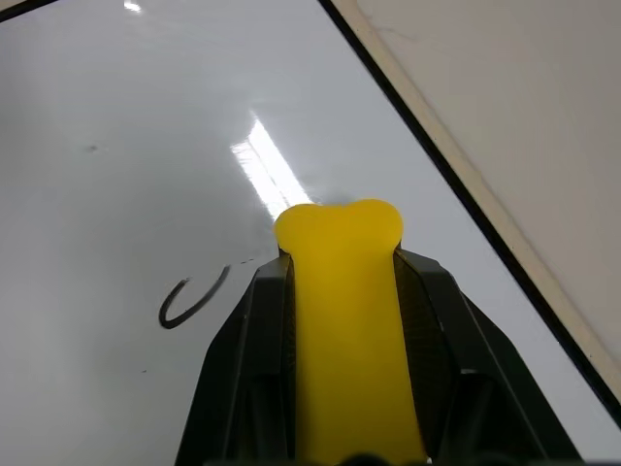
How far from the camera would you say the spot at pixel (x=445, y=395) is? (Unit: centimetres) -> ~6.5cm.
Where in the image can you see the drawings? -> (x=169, y=323)
